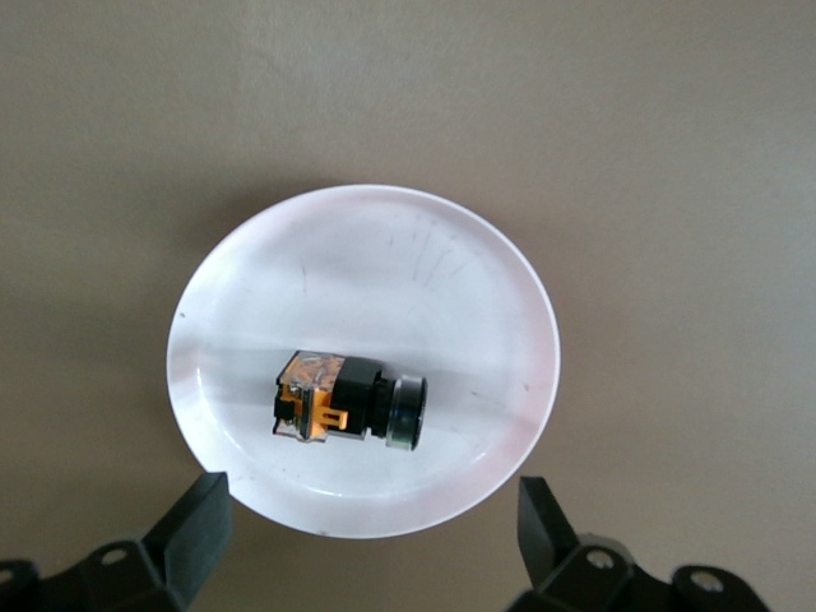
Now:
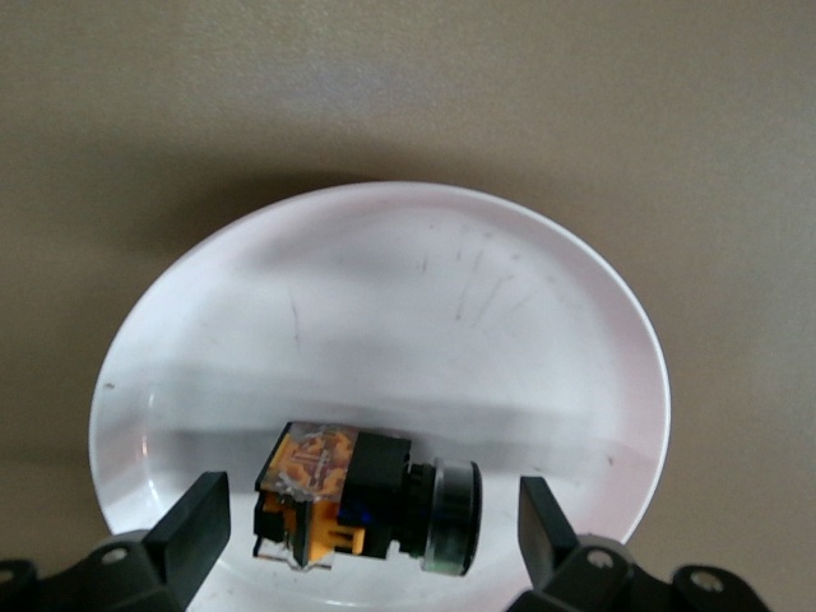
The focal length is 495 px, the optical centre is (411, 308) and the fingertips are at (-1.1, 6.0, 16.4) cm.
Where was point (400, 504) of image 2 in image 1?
[371, 397]
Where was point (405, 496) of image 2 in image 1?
[375, 392]
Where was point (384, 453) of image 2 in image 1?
[363, 366]
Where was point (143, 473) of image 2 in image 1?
[197, 385]
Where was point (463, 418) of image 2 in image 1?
[419, 353]
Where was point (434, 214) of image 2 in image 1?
[397, 207]
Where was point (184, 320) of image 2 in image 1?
[230, 275]
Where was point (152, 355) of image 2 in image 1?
[208, 298]
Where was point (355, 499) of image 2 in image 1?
[341, 393]
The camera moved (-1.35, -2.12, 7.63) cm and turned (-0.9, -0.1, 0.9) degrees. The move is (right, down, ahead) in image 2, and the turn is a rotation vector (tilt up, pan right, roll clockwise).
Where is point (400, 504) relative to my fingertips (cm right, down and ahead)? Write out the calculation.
Same point in image 1: (371, 397)
Lens distortion: small
With the camera's turn undone = (371, 397) rotated by (0.9, 0.1, -0.9) degrees = (373, 390)
Parallax in y = 390 - 504 = -114 px
Pixels from centre = 390 - 308 = 82 px
Depth = (focal length * move down - pixels from centre * move ahead) / parallax = (495 * (-2.12) - 82 * 7.63) / (-114) = (-1049.4 - 625.66) / (-114) = -1675.06 / (-114) = 14.7 cm
Right of the camera = (x - centre x) * depth / focal length = (400 - 411) * 14.7 / 495 = -0.3 cm
Down from the camera = (y - centre y) * depth / focal length = (504 - 308) * 14.7 / 495 = 5.8 cm
From the fingertips = (right, down, depth) - fingertips = (-0.3, 5.8, 14.7) - (-1.1, 6.0, 16.4) = (0.8, -0.2, -1.7) cm
Would closing now pinch that exact spot? yes
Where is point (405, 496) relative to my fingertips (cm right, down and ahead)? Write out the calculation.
Same point in image 1: (375, 392)
Lens distortion: small
With the camera's turn undone = (375, 392) rotated by (0.9, 0.1, -0.9) degrees = (377, 385)
Parallax in y = 385 - 496 = -111 px
Pixels from centre = 385 - 308 = 77 px
Depth = (focal length * move down - pixels from centre * move ahead) / parallax = (495 * (-2.12) - 77 * 7.63) / (-111) = (-1049.4 - 587.51) / (-111) = -1636.91 / (-111) = 14.7 cm
Right of the camera = (x - centre x) * depth / focal length = (405 - 411) * 14.7 / 495 = -0.2 cm
Down from the camera = (y - centre y) * depth / focal length = (496 - 308) * 14.7 / 495 = 5.6 cm
From the fingertips = (right, down, depth) - fingertips = (-0.2, 5.6, 14.7) - (-1.1, 6.0, 16.4) = (0.9, -0.4, -1.7) cm
Would closing now pinch that exact spot? yes
